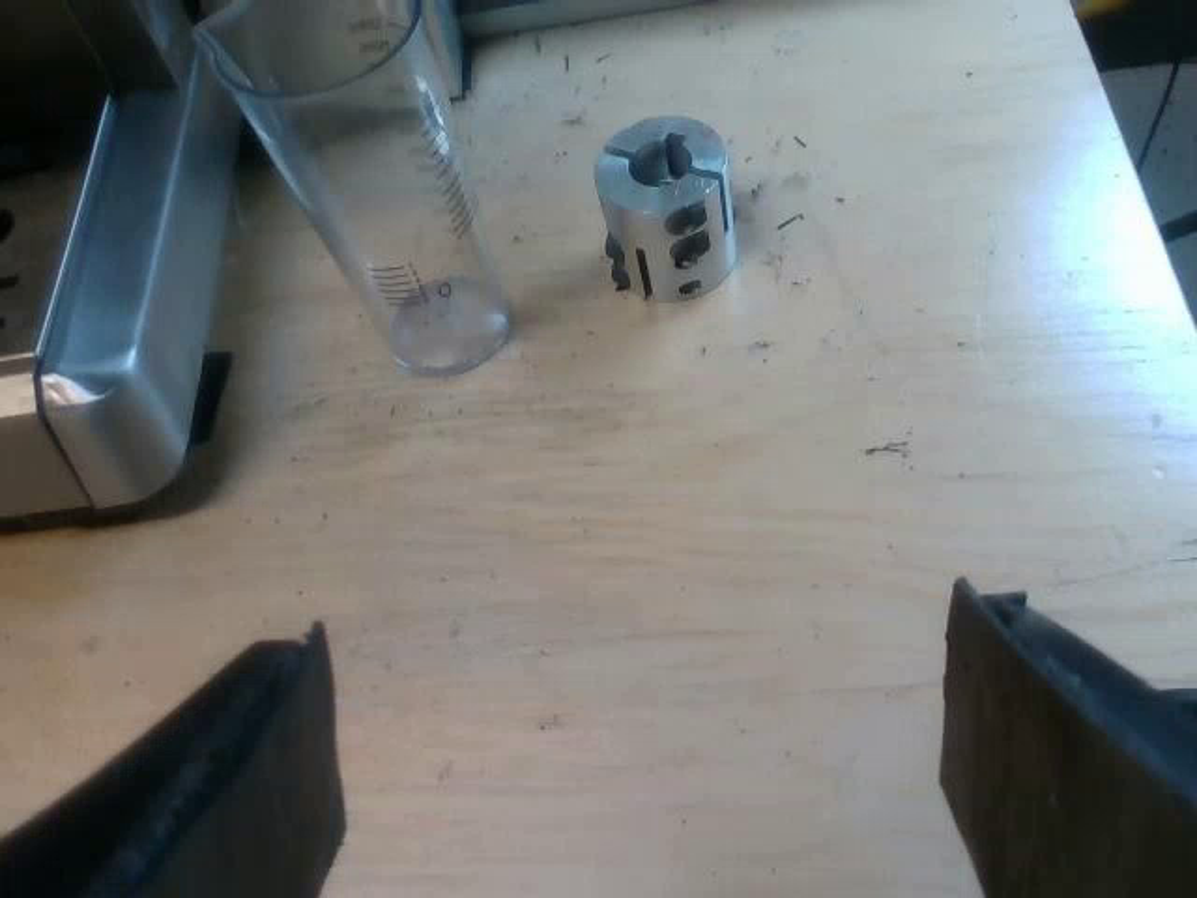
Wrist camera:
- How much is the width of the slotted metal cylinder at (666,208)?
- 3.8 centimetres
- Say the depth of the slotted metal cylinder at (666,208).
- 33.0 centimetres
